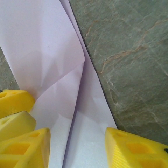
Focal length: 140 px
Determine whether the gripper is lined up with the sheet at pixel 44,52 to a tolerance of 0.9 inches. no
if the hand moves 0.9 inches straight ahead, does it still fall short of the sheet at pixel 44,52 yes
